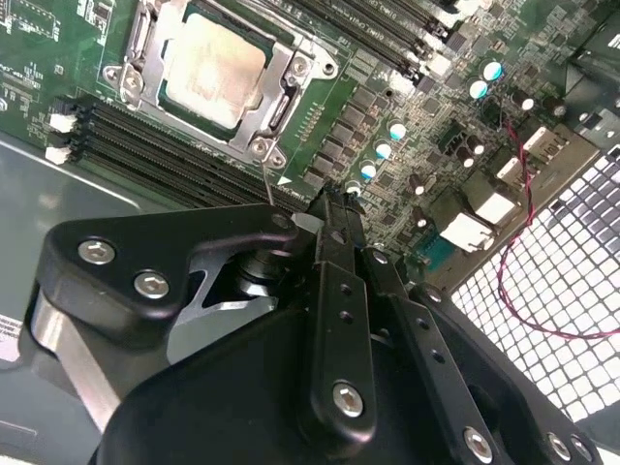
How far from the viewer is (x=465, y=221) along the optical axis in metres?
0.195

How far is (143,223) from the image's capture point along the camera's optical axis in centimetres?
8.2

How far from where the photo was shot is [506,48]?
0.572ft

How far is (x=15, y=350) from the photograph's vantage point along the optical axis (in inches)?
5.61

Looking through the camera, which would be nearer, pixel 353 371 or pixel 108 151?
pixel 353 371

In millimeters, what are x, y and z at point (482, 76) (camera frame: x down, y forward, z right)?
(-73, 179, 82)

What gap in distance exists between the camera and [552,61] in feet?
0.578

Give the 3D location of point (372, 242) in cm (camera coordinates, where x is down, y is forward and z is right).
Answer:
(0.7, 24.2, 4.0)

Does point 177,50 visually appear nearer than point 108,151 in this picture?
Yes

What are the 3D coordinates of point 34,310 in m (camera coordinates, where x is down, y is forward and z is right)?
(0.015, 0.072, -0.052)

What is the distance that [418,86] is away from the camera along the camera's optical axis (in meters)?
0.169

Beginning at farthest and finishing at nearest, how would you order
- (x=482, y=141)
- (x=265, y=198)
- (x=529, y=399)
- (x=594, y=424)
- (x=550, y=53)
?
(x=265, y=198) → (x=482, y=141) → (x=550, y=53) → (x=594, y=424) → (x=529, y=399)

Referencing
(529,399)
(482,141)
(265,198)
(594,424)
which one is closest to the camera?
(529,399)

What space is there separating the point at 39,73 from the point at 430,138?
205 millimetres

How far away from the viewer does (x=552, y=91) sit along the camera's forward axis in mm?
183

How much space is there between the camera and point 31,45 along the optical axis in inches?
7.35

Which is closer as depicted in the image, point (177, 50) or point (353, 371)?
point (353, 371)

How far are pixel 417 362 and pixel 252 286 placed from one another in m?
0.049

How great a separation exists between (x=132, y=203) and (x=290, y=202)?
0.308ft

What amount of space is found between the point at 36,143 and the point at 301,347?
0.726 ft

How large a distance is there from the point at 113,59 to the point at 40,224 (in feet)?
0.292

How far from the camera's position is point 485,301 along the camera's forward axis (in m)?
0.188
